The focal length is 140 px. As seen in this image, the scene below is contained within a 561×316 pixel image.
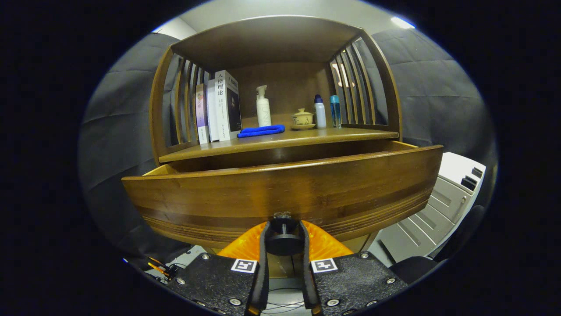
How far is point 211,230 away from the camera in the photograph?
147 mm

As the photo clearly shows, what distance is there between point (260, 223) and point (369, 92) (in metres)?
0.426

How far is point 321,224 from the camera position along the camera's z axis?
14.6 centimetres

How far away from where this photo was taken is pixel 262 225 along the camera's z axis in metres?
0.130

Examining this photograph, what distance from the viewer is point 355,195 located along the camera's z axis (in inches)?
5.46

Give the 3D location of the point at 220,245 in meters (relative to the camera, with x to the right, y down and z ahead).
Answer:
(-0.083, 0.123, 0.145)

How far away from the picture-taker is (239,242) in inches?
3.67

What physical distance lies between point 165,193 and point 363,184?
23.8cm

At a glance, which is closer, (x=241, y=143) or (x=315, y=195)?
(x=315, y=195)

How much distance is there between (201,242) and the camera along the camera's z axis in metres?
0.144

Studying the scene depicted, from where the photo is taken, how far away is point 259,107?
0.437 m

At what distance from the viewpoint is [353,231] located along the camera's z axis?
0.144 m

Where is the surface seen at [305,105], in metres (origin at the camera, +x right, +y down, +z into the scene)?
(0.089, -0.274, 0.541)

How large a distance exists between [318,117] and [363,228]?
0.408 metres

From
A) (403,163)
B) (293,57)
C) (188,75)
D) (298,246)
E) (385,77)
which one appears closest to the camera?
(298,246)

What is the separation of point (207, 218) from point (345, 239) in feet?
0.564

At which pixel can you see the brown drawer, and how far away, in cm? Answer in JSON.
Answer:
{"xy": [280, 193], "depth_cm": 13.5}

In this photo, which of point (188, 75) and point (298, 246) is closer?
point (298, 246)
